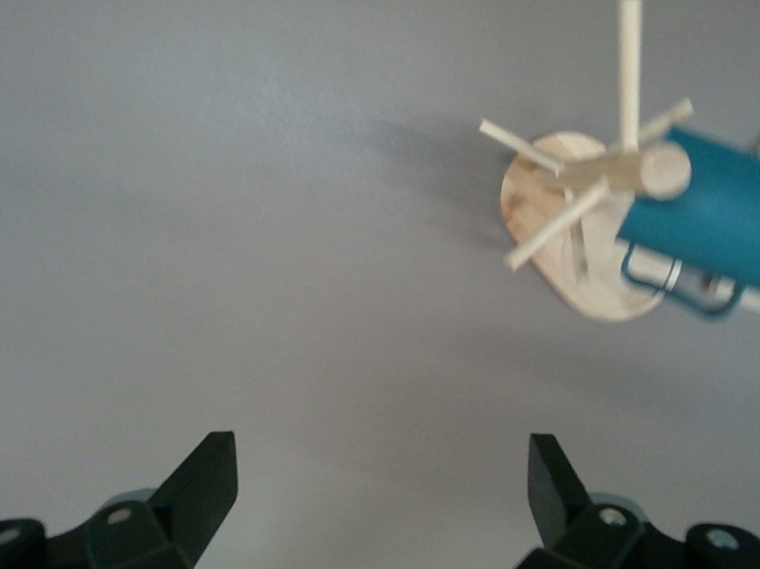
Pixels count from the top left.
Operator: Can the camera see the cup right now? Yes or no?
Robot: Yes
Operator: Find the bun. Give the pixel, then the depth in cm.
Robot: I can't tell, because I don't see any bun.
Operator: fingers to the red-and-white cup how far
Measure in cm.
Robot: I can't spot any red-and-white cup.
